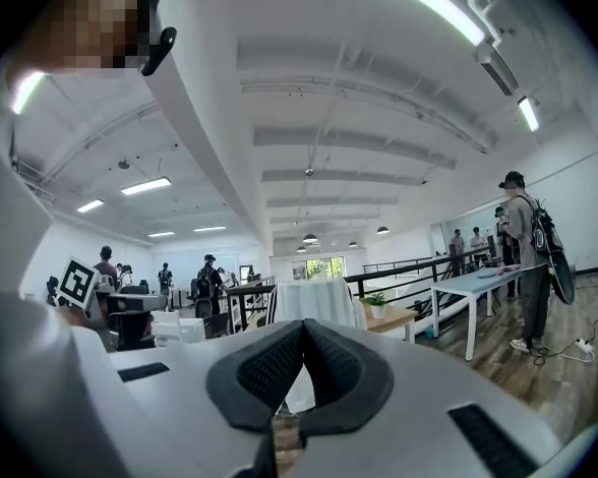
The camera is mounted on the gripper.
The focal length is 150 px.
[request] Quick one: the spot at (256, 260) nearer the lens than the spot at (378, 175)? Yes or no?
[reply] No
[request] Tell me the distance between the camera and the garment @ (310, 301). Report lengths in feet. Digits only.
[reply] 1.9
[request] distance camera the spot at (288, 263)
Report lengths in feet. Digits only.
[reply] 20.6
